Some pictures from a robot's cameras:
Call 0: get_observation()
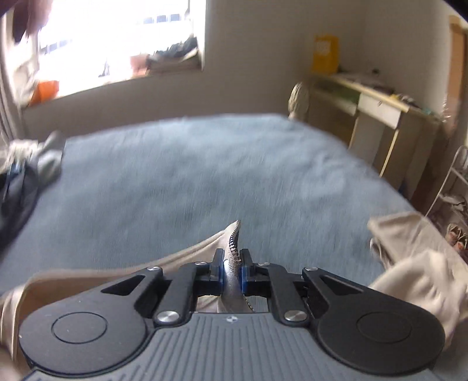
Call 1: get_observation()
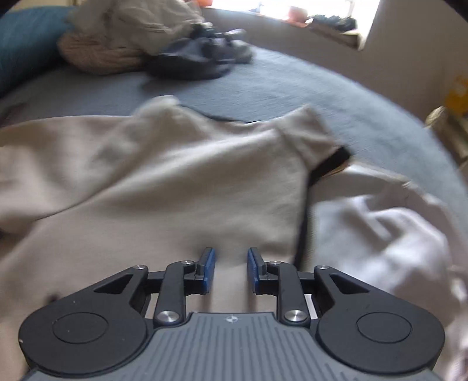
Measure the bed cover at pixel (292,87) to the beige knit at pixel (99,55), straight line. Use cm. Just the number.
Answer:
44.8
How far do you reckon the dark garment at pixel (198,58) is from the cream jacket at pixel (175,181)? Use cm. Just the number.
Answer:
30.3
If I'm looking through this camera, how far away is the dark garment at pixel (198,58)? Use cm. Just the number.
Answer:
34.8
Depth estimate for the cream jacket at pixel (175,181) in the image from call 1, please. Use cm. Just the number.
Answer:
18.3
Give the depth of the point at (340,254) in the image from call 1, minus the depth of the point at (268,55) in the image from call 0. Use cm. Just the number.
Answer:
-98.7
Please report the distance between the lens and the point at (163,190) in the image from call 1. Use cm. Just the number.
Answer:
17.7
